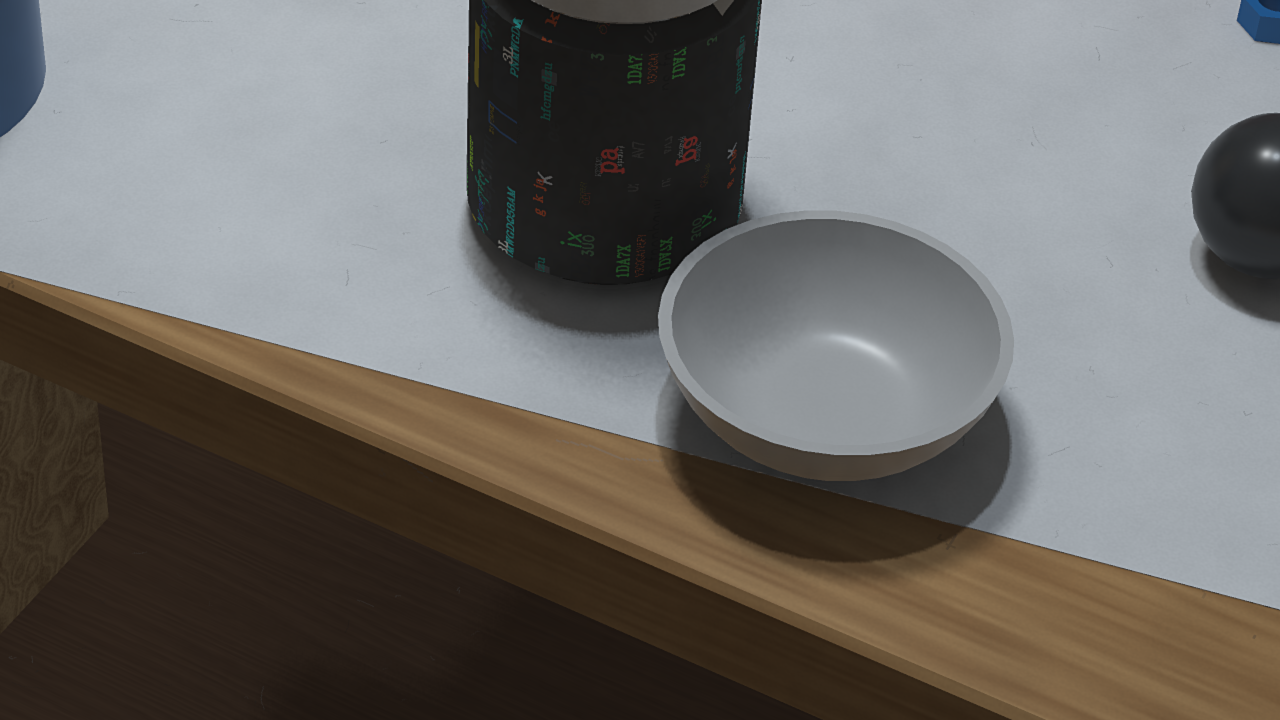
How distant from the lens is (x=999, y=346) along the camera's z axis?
699 mm

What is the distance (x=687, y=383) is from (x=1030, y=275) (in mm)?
113

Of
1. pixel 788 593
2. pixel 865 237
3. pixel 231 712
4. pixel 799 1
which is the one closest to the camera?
pixel 788 593

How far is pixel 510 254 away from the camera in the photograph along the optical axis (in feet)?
2.44

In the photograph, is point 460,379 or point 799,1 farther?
point 799,1

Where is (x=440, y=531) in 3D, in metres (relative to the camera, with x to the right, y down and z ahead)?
(-0.046, 0.039, 0.715)

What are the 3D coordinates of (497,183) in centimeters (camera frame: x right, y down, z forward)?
(-3.3, -4.1, 73.3)

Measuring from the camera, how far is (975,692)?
662 millimetres

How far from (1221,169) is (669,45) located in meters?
0.14

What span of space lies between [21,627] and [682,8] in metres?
1.15

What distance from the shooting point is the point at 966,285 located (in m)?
0.72

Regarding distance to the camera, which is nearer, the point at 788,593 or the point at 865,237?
the point at 788,593

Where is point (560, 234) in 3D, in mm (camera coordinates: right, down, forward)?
(-19, -29, 730)

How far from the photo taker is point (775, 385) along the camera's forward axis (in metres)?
0.72

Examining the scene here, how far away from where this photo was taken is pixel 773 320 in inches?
28.74

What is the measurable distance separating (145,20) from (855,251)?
20.6cm

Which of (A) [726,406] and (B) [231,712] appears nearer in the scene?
(A) [726,406]

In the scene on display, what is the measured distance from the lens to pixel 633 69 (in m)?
0.69

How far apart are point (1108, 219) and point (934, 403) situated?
8.9 centimetres

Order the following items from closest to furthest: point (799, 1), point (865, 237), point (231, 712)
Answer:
1. point (865, 237)
2. point (799, 1)
3. point (231, 712)

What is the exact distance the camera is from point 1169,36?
828 mm

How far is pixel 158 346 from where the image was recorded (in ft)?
2.38
